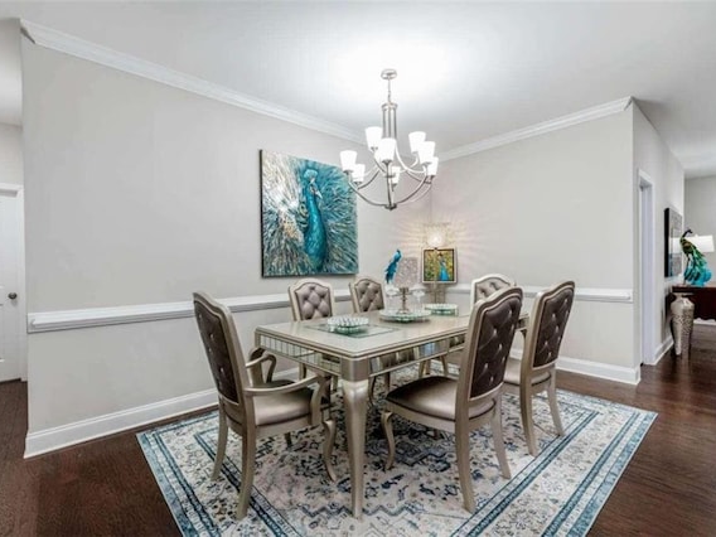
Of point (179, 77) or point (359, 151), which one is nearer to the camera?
point (179, 77)

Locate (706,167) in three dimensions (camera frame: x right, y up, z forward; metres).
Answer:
(5.73, 1.67, 6.02)

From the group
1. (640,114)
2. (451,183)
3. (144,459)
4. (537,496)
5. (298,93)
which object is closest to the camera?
(537,496)

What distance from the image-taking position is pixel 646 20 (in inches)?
90.1

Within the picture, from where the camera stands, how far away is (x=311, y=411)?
1816 millimetres

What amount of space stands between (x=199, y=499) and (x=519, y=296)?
1.91 metres

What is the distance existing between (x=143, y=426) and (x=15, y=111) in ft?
10.6

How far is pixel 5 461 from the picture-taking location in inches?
82.1

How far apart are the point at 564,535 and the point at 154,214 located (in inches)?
123

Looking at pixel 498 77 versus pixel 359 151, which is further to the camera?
pixel 359 151

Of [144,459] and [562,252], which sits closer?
[144,459]

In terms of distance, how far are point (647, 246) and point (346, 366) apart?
418 centimetres

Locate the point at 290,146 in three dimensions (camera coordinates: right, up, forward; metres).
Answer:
(-0.68, 1.22, 3.54)

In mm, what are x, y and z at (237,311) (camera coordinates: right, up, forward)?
(-1081, -388, 3145)

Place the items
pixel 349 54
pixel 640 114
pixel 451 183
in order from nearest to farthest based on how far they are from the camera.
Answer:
pixel 349 54, pixel 640 114, pixel 451 183

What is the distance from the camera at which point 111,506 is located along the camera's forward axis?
1.72 meters

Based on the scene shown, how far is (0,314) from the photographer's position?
11.6 feet

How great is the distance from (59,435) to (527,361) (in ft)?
9.86

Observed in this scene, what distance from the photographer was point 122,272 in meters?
2.55

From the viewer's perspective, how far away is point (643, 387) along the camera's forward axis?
3331mm

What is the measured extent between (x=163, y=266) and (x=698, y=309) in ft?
19.7

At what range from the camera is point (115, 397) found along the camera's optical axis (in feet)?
8.19

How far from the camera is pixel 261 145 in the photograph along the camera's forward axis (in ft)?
10.9
